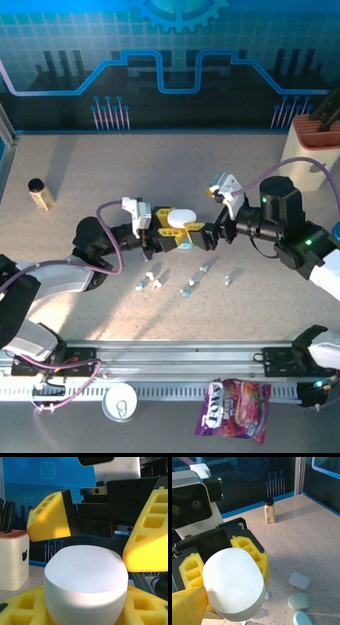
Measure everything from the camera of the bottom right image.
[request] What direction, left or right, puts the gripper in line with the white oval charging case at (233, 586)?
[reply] Left
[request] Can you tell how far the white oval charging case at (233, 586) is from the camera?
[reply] 9.8 centimeters
